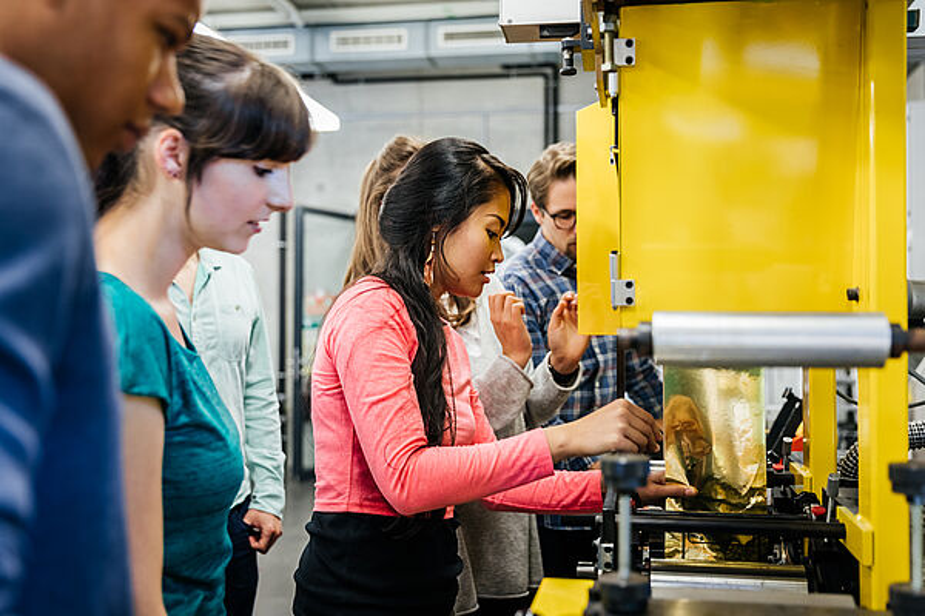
Input: Compute the depth of the man with glasses in camera coordinates. Use a full sentence.
Output: The camera is separated from the man with glasses by 8.6 ft.
Input: Nearer to camera: the plaid shirt at pixel (600,354), or the silver cylinder at pixel (770,341)? Use a full sentence.
Output: In this photo, of the plaid shirt at pixel (600,354) and the silver cylinder at pixel (770,341), the one closer to the camera is the silver cylinder.
Input: Looking at this photo, would you say the point at (42,11) is nearer to the camera than the point at (854,179)?
Output: yes
Input: Please tell me the depth of the point at (891,96) as seen from the camera. Use a full sentence.
Output: The z-distance from the camera to the point at (891,96) is 5.5 ft.
Input: Depth to the point at (406,207), please. Use a full sentence.
Output: Relative to the camera, the point at (406,207) sits at a depth of 6.4 ft.
